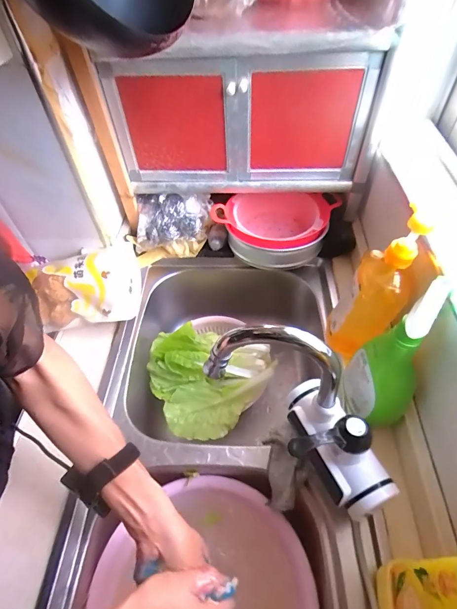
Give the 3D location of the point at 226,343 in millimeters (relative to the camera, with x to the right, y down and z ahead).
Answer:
(-2, 43, 380)

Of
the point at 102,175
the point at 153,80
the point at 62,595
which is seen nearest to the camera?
the point at 62,595

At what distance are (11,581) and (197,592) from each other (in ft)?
0.835

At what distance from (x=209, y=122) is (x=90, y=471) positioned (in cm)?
54.8

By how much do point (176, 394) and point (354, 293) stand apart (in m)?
0.376

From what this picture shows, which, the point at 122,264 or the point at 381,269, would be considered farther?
the point at 122,264

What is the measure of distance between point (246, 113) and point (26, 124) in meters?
0.341

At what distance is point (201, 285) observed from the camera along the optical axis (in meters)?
0.784

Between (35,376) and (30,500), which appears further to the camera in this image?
(30,500)

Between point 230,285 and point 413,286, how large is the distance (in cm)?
39.0

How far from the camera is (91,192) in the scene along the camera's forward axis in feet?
2.081

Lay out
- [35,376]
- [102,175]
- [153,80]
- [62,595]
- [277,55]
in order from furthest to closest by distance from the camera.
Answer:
[102,175] > [153,80] > [277,55] > [62,595] > [35,376]

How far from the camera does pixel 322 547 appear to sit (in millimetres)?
458

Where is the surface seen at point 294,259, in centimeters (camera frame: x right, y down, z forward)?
(13.0, -8.8, 68.1)

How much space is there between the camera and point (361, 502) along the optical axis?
1.260ft

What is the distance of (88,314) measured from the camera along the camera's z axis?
618 mm

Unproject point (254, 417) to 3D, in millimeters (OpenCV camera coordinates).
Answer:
(54, 230, 700)

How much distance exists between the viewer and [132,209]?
0.741 m

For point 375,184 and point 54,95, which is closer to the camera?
point 54,95

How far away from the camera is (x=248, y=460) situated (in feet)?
1.673

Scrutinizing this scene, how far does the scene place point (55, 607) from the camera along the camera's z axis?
0.411 m

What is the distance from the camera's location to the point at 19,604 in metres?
0.412

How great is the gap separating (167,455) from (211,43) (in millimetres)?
595
